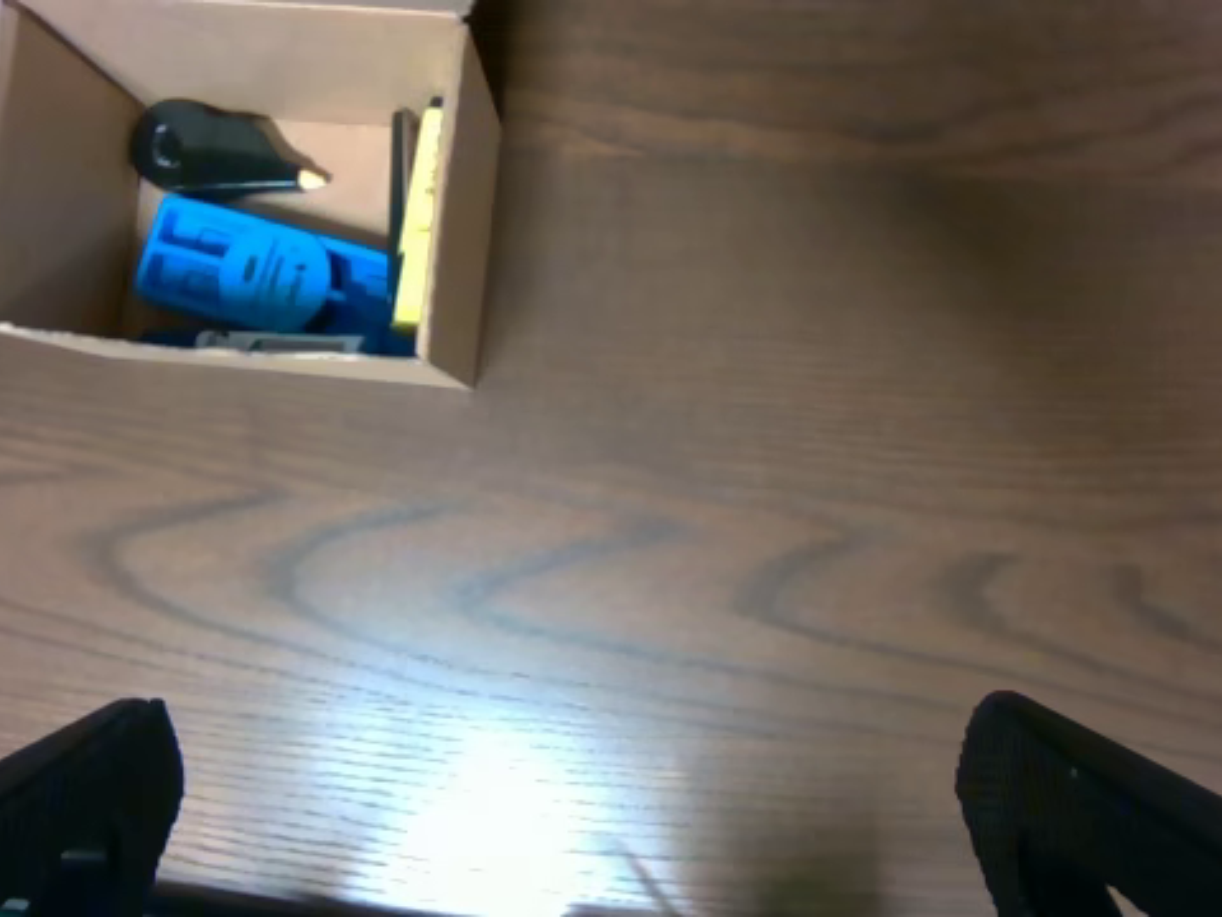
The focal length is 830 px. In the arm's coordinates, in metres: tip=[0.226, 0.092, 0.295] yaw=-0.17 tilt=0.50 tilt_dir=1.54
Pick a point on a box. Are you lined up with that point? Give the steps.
Box: at (319, 64)
Spot straight below the gripper: (611, 570)
Gap right in the picture: about -0.128 m
Gap up in the picture: about 0.223 m
Picture right, in the arm's axes = (cos(yaw), sin(yaw)) = (cos(-0.17), sin(-0.17)) = (0.986, -0.169)
Picture up, in the arm's axes = (-sin(yaw), cos(yaw)) = (0.169, 0.986)
Move = gap right * picture right + gap up * picture up = -0.128 * (0.986, -0.169) + 0.223 * (0.169, 0.986) = (-0.089, 0.242) m
Target = tip + move = (0.226, 0.092) + (-0.089, 0.242) = (0.137, 0.334) m
Length of the move = sqrt((-0.089)^2 + 0.242^2) = 0.258 m
Lined up (within 0.02 m)? 0.258 >= 0.02, so no
